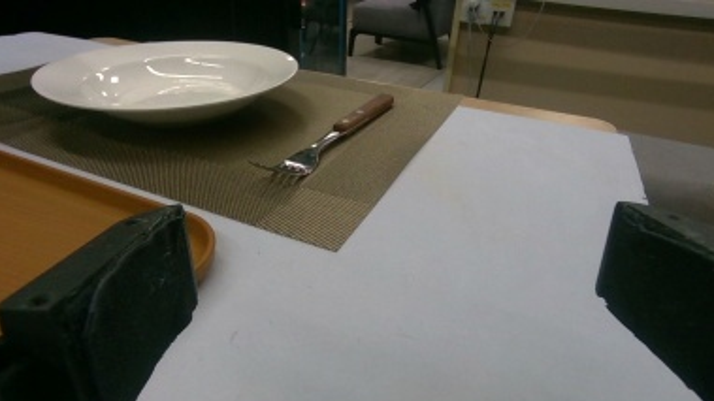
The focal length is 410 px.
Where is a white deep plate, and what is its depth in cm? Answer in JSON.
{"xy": [161, 78], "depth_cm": 41.1}
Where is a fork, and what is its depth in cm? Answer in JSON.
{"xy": [332, 138], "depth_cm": 32.6}
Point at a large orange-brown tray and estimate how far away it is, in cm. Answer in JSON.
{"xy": [27, 215], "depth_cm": 22.6}
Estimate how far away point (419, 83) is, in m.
2.81
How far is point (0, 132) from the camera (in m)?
0.32
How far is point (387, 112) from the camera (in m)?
0.40
